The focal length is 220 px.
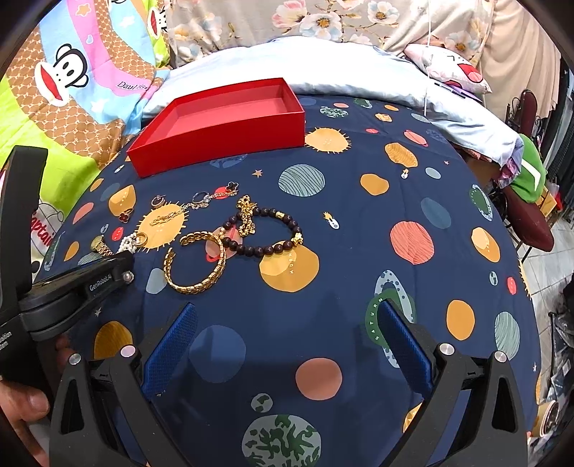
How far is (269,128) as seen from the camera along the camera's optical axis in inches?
9.41

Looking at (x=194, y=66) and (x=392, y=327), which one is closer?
(x=392, y=327)

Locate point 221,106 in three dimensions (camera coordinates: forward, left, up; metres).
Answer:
(0.400, 0.143, 0.289)

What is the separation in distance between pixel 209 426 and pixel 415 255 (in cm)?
21.0

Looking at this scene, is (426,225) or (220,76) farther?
(220,76)

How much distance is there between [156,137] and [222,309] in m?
0.316

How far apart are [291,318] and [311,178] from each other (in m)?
0.150

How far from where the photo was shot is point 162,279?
0.170 m

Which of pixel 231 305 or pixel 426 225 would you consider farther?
pixel 426 225

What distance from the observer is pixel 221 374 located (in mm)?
127

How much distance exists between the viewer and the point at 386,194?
0.218 m

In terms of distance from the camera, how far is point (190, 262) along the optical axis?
0.181 m

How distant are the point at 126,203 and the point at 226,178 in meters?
0.142

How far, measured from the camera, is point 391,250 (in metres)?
0.177

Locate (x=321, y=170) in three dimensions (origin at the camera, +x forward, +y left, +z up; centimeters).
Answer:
(24.2, -3.8, 8.1)

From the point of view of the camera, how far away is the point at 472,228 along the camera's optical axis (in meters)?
0.188

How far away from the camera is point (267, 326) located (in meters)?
0.147
